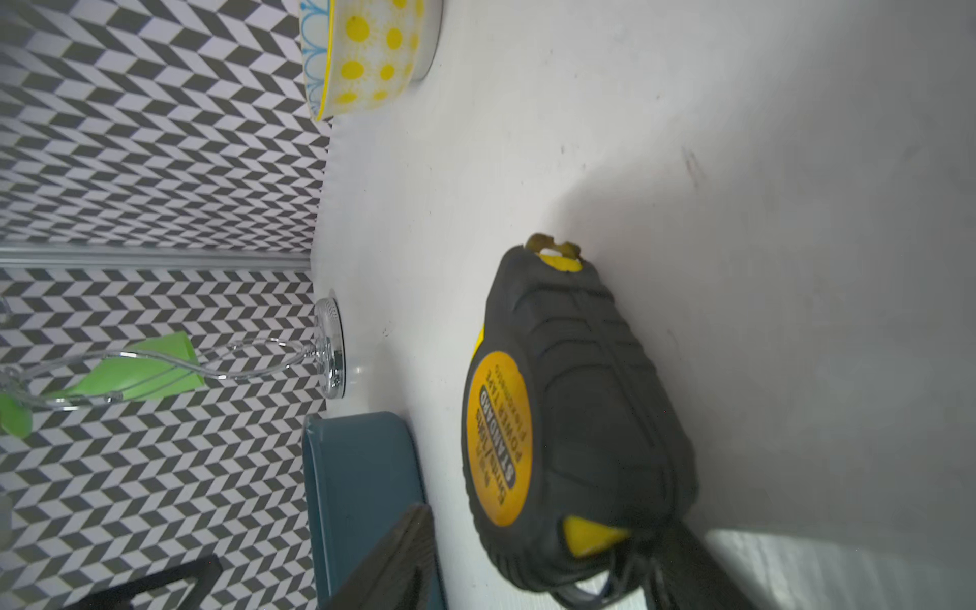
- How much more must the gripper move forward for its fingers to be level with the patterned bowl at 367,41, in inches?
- 4.7 inches.
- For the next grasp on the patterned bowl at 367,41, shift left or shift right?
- Left.
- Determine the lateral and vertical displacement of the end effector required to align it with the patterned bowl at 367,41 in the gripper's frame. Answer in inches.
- 2.5 inches left / 4.8 inches up.
